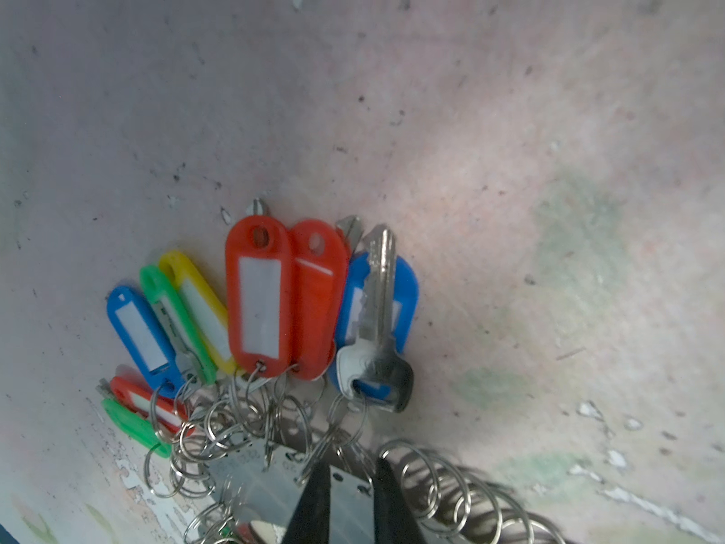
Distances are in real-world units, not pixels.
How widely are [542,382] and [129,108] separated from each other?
143 mm

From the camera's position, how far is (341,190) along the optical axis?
8.4cm

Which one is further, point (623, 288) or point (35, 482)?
point (35, 482)

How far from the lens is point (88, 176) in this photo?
0.110 meters

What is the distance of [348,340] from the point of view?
9.4cm

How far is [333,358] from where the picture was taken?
0.317ft

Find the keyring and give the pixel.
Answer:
(190, 443)

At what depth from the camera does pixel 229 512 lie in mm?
141

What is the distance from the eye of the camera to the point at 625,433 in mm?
79

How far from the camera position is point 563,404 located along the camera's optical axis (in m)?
0.082

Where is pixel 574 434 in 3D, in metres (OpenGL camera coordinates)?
(0.058, -0.042, -0.083)

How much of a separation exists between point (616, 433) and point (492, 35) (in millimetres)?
93

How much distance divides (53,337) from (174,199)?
0.406 ft

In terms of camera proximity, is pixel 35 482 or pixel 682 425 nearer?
pixel 682 425

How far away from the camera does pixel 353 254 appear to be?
0.286 feet

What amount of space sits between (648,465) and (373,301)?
3.23 inches

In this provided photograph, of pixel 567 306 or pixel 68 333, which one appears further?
pixel 68 333

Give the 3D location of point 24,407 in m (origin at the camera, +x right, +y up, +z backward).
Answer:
(-0.230, -0.085, -0.189)
